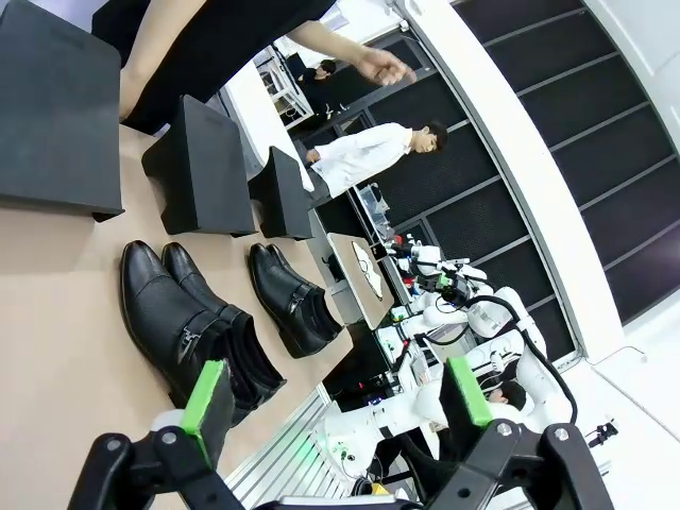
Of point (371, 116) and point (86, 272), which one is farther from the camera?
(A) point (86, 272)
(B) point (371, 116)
(B) point (371, 116)
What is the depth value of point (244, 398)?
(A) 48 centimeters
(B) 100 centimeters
(A) 48 centimeters
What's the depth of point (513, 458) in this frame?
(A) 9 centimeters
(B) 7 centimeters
(A) 9 centimeters
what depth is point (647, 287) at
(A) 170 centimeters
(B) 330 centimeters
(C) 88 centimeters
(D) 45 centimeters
(B) 330 centimeters
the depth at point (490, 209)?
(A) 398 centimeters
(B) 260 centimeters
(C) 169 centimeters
(A) 398 centimeters
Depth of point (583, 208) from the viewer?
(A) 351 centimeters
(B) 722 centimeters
(A) 351 centimeters
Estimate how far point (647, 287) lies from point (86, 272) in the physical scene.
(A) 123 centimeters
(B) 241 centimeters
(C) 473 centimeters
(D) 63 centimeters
(C) 473 centimeters
